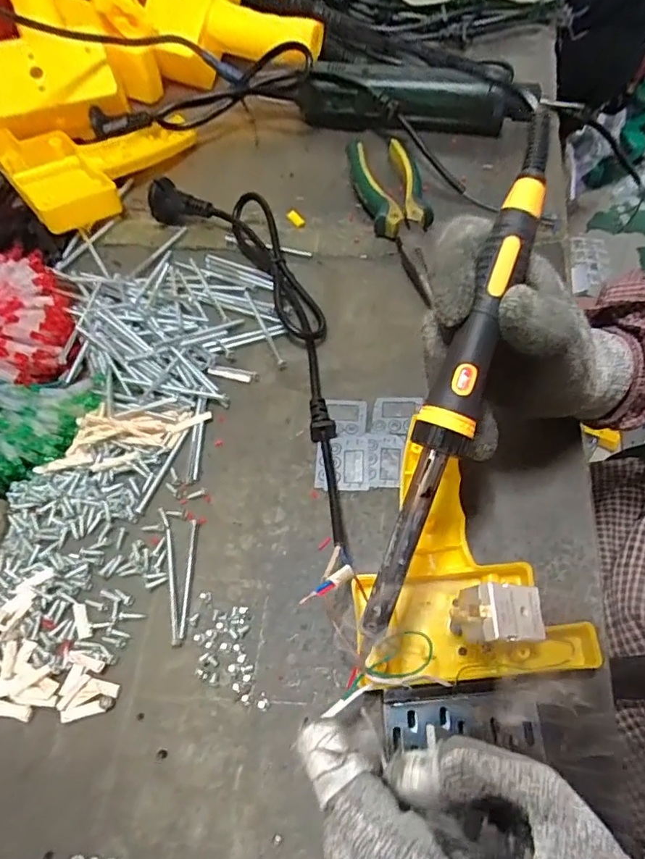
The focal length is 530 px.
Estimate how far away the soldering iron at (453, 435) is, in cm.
22.7
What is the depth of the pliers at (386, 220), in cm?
43.4
